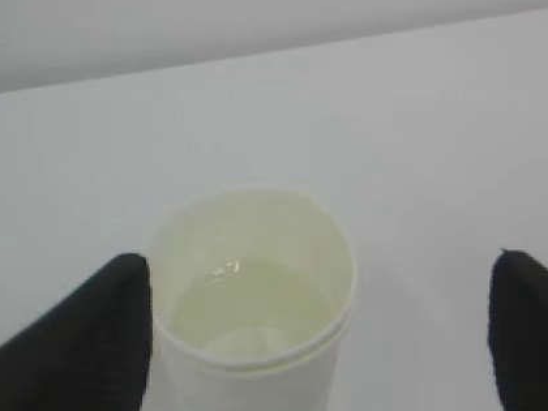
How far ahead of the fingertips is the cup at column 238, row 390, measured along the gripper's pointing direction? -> Approximately 4.6 centimetres.
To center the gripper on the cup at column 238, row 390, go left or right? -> Left.
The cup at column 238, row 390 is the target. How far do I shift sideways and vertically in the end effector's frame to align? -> 2.3 centimetres to the left, then 6.4 centimetres down.
